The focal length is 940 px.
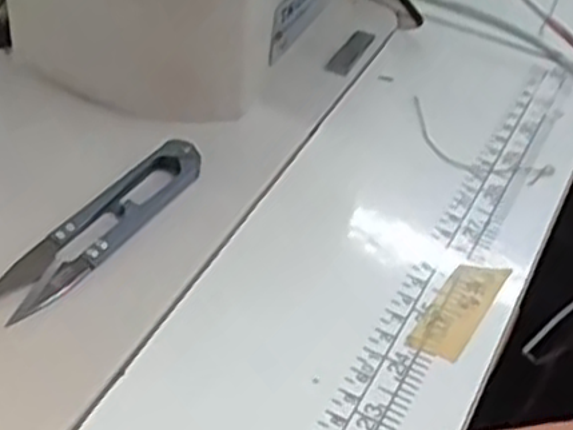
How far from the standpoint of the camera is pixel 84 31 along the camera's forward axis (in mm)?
386

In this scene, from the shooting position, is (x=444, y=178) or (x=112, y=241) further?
(x=444, y=178)

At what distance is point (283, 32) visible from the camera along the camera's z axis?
410 mm

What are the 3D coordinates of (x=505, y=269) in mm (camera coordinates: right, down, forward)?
(83, 21, 356)

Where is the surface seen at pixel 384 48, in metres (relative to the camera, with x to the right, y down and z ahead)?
(0.048, -0.081, 0.457)

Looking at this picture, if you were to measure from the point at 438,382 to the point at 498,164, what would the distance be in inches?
4.76

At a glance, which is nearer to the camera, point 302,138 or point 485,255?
point 485,255

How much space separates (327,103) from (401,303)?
0.12 metres

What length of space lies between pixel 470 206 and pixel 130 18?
0.508ft

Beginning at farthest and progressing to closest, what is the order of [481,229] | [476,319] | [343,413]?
1. [481,229]
2. [476,319]
3. [343,413]

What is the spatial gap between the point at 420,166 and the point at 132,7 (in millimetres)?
137

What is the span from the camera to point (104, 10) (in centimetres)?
37.2

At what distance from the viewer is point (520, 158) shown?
1.330ft

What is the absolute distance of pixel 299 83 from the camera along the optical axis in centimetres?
42.5

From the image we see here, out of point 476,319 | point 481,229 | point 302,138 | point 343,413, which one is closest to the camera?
point 343,413

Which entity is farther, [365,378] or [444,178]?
[444,178]

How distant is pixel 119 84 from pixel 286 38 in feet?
0.26

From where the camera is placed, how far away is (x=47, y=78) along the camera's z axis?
413 millimetres

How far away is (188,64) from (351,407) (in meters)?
0.15

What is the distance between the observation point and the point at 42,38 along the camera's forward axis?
40.4cm

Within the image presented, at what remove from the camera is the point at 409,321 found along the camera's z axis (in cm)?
33.3

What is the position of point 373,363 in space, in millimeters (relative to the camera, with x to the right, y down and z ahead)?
(29, 51, 319)

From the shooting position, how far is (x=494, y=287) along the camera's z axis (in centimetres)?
34.8
